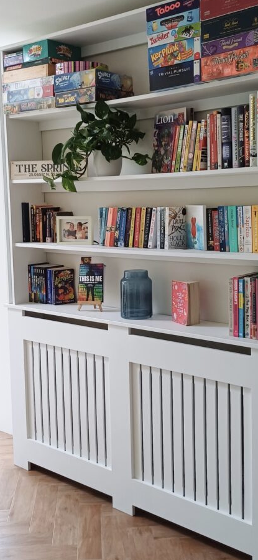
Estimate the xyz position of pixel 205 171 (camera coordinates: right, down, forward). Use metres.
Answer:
(0.31, -0.44, 2.52)

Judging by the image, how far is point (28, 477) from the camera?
11.1ft

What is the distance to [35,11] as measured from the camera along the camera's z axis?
2.97 meters

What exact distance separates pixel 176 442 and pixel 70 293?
103cm

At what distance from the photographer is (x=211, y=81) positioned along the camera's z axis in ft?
7.96

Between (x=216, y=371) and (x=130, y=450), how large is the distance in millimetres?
659

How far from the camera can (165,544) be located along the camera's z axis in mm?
2698

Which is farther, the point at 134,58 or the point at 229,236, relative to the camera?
the point at 134,58

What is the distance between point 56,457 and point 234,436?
1166mm

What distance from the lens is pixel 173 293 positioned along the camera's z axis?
2828mm

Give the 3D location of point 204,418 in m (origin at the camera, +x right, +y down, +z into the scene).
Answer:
(0.32, 0.58, 2.62)

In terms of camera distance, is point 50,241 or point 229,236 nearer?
point 229,236

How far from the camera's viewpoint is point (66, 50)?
3.11 m

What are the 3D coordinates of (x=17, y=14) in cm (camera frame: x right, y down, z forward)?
(-54, -127, 301)

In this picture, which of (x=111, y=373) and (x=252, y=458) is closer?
(x=252, y=458)

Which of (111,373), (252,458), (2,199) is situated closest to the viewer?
(252,458)

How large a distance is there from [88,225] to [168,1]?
111 centimetres

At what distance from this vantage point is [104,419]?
120 inches

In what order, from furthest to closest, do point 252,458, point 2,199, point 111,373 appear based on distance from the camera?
point 2,199
point 111,373
point 252,458

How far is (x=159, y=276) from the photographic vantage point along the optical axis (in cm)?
304

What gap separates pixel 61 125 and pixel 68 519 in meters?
2.01

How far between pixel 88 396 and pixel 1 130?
1486 mm

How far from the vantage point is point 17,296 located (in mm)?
3443
